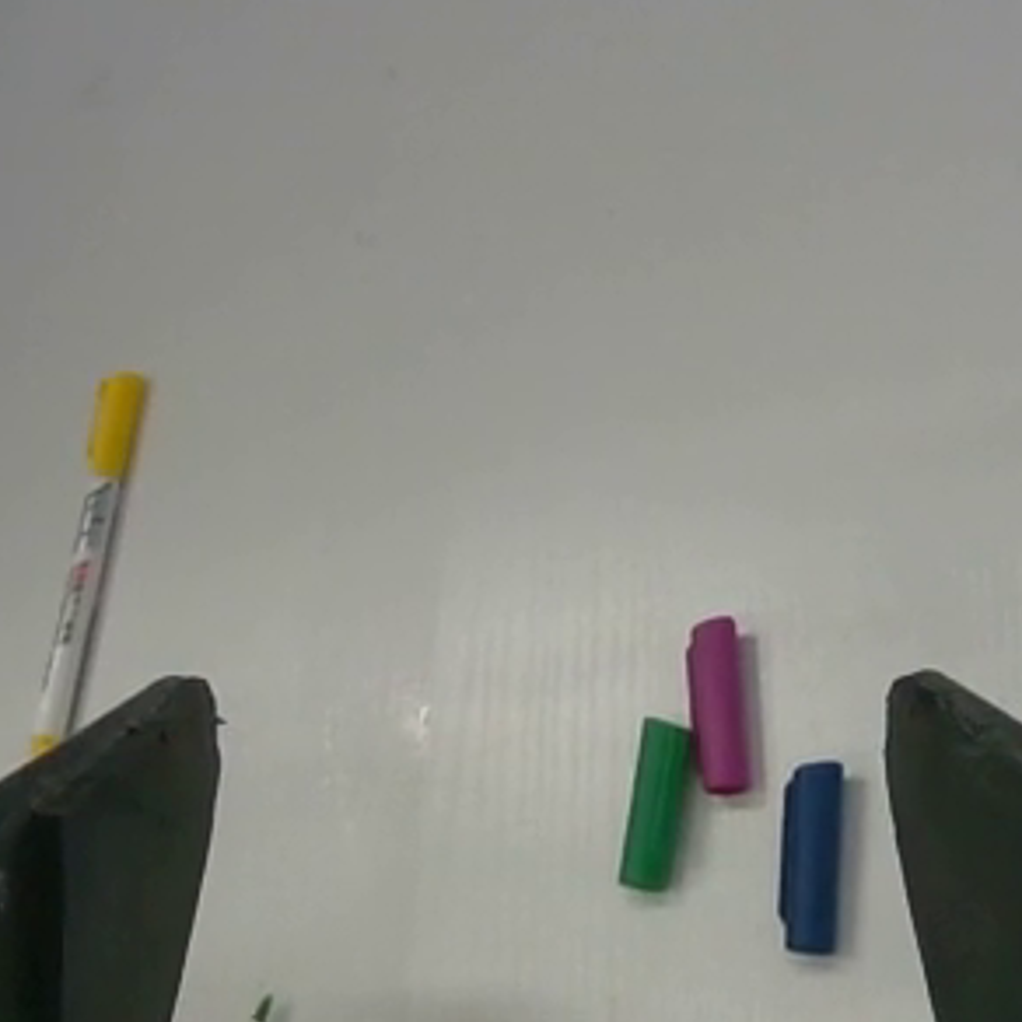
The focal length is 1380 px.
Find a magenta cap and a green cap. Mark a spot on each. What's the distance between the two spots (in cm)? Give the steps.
Magenta cap: pixel (719, 680), depth ≈ 32.8 cm
Green cap: pixel (663, 750), depth ≈ 32.8 cm
Offset across the image ≈ 2.1 cm
Depth offset = 32.8 - 32.8 = 0.0 cm
Distance = √(offset across the image² + depth offset²) = √(2.1² + 0.0²) = 2.1 cm
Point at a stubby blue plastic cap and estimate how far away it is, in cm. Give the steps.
Position in the image: (820, 785)
Opposite edges: (806, 954), (815, 765)
Size in pixels = √((815 - 806)² + (954 - 765)²) = 189 px
True size ≈ 4.1 cm
Distance = focal length · true size / size in pixels = 1380 · 4.1 / 189 = 29.9 cm
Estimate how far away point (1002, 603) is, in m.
0.311
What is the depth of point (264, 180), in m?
0.504
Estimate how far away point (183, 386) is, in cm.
48.1
